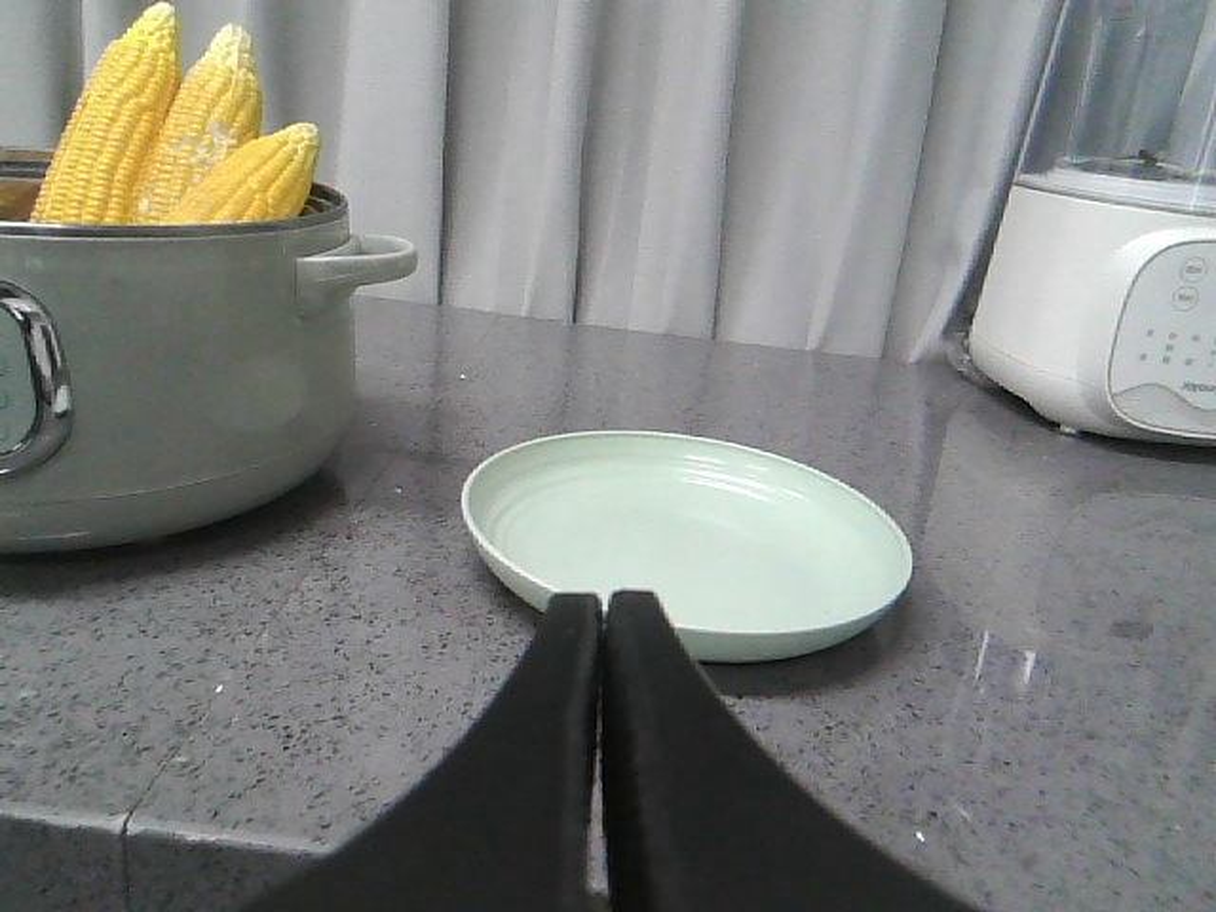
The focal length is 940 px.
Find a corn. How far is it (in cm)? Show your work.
Position in the image: (111, 128)
Endpoints: (76, 103), (156, 132)
Span in the image = √((156 − 76)² + (132 − 103)²) = 85 px
Physical span ≈ 4.0 cm
Depth = focal length × physical span ÷ span in the image = 940 × 4.0 ÷ 85 = 44.2 cm
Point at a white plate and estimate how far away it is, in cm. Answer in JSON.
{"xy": [770, 561], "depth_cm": 42.8}
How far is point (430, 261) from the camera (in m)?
0.849
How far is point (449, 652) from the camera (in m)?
0.350
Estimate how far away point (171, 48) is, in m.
0.503
